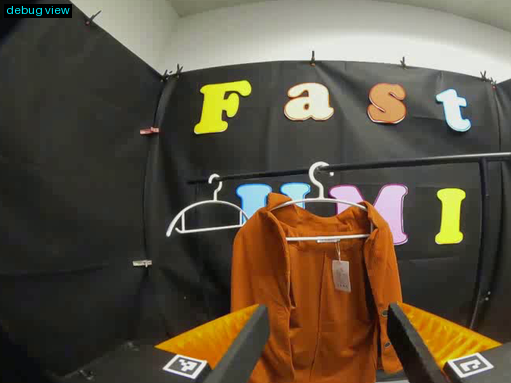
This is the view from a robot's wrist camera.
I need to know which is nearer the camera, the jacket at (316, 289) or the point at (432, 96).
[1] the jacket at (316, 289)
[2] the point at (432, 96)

1

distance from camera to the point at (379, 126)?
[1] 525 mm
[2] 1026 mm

2

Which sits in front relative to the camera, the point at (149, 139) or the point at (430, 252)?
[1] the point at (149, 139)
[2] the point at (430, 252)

2

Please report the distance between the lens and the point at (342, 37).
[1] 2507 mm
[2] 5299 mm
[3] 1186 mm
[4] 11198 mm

3

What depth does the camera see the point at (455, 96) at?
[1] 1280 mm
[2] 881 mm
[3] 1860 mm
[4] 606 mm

2

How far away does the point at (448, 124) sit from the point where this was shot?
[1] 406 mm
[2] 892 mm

2

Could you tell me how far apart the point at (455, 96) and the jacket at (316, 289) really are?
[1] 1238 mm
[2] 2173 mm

1

